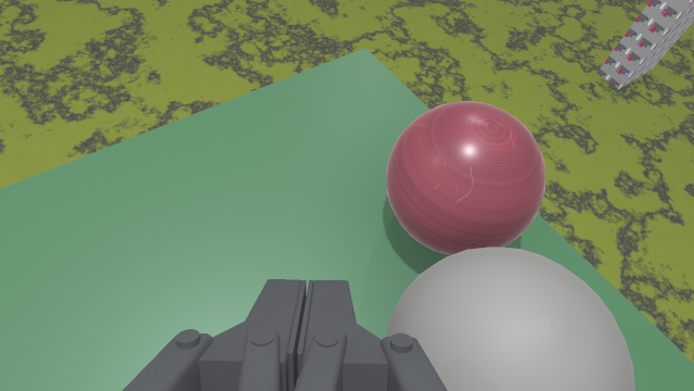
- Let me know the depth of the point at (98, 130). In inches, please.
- Looks like 52.1 inches.
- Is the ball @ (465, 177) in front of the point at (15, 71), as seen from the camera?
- yes
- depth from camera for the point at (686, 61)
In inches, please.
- About 75.0 inches.
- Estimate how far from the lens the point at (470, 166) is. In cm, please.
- Looks like 14.7 centimetres.
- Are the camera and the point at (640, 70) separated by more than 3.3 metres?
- no
